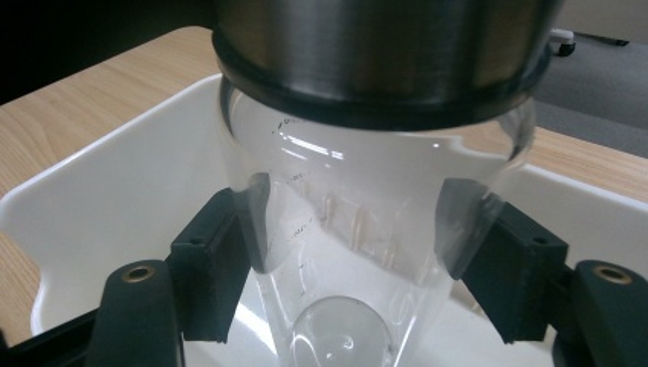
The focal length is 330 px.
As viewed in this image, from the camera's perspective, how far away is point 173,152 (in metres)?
0.171

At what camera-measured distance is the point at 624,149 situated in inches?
44.94

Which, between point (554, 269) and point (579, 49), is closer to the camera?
point (554, 269)

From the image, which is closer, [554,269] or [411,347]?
[554,269]

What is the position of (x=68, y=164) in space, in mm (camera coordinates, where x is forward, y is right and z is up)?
(130, -101, 7)

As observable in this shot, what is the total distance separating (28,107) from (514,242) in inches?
17.07

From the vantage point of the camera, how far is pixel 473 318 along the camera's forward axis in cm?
17.2

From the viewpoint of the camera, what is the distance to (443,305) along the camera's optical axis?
177 mm

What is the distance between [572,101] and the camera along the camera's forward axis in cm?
133.4

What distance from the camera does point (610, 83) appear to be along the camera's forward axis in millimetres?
1413

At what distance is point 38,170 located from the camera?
10.45 inches

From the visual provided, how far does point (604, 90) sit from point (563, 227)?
1700 mm

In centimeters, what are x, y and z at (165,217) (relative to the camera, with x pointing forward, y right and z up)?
(18.2, -8.7, -1.9)

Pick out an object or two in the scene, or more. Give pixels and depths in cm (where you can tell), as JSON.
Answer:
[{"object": "cup", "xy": [367, 207]}, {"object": "tub", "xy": [115, 176], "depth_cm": 14.8}]

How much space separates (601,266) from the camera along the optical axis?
0.206 feet

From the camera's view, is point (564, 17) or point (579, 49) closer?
point (564, 17)

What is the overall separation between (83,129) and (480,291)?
34.8cm

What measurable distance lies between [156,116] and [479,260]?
0.483 feet
